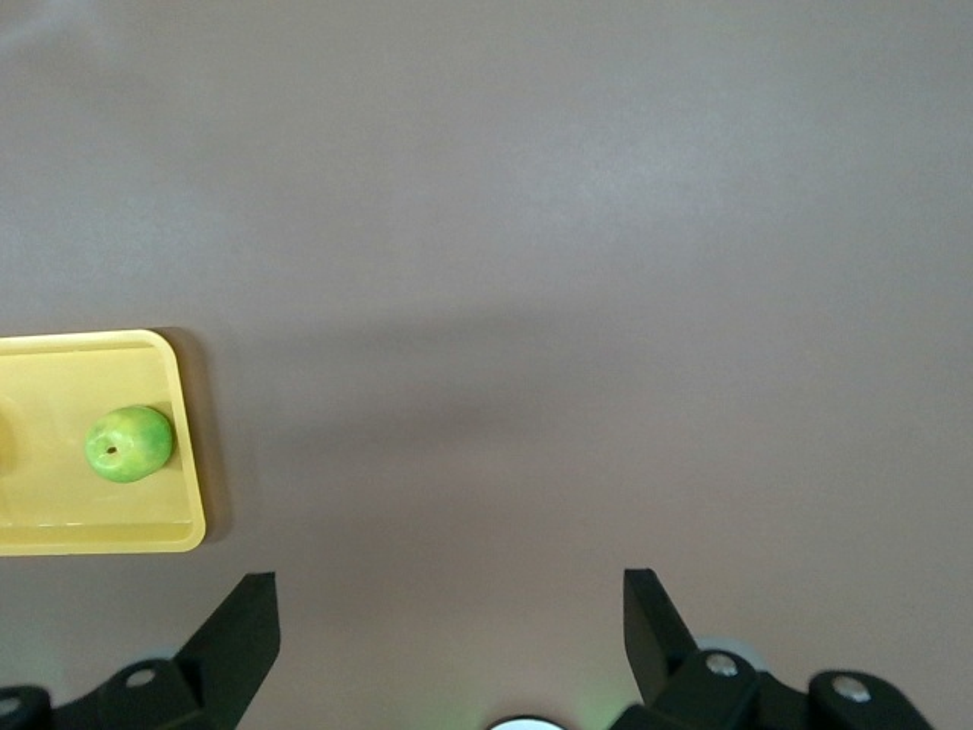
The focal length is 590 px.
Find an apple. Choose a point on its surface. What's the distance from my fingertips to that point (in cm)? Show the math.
Where the fingertips would meet: at (451, 581), depth ≈ 16.4 cm
Apple: at (129, 443), depth ≈ 61.1 cm
Forward = object depth - fingertip depth = 61.1 - 16.4 = 44.7 cm
Right of the fingertips ≈ -36.6 cm
Down from the fingertips ≈ 2.0 cm
Straight-line distance = √(forward² + right² + down²) = √(44.7² + (-36.6)² + 2.0²) = 57.8 cm
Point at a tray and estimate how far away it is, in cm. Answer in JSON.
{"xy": [91, 536], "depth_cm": 70.0}
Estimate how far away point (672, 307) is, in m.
0.603
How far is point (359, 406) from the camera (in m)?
0.655
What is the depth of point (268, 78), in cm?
59.0
